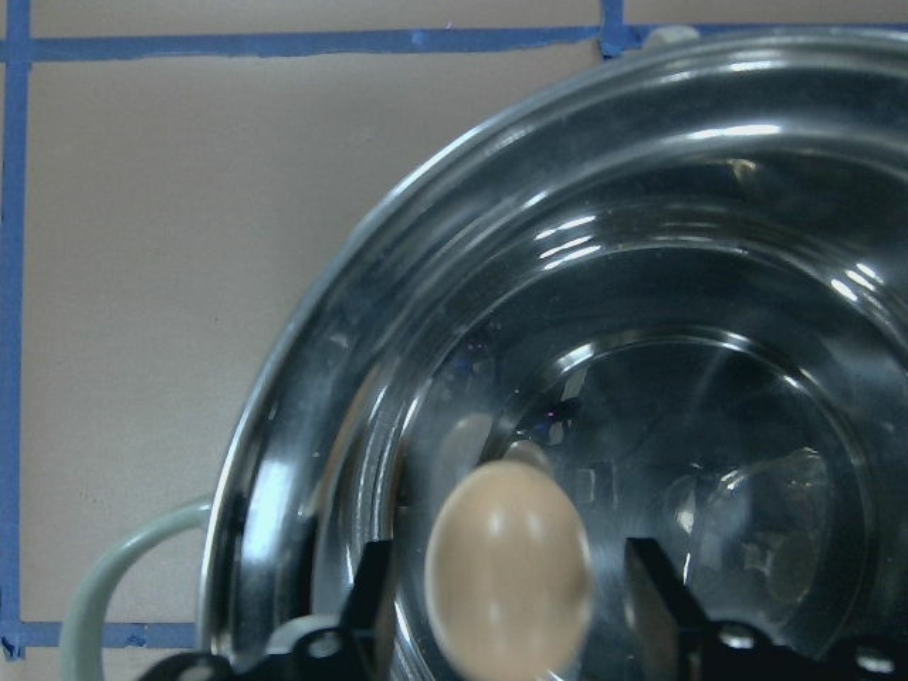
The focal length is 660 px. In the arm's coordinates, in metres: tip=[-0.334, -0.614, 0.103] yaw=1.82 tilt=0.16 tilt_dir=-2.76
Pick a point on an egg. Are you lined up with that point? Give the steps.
Egg: at (508, 575)
Where the gripper would land: (508, 578)
Offset right in the image ≈ 0.000 m
Offset up in the image ≈ 0.003 m
Image right, in the arm's axes = (cos(yaw), sin(yaw)) = (cos(1.82), sin(1.82)) = (-0.247, 0.969)
Image up, in the arm's axes = (-sin(yaw), cos(yaw)) = (-0.969, -0.247)
Move = offset right × image right + offset up × image up = 0.000 × (-0.247, 0.969) + 0.003 × (-0.969, -0.247) = (-0.003, -0.001) m
Goal = tip + move = (-0.334, -0.614) + (-0.003, -0.001) = (-0.337, -0.615) m
Distance to move = √((-0.003)² + (-0.001)²) = 0.003 m
Lined up (within 0.02 m)? 0.003 < 0.02, so yes
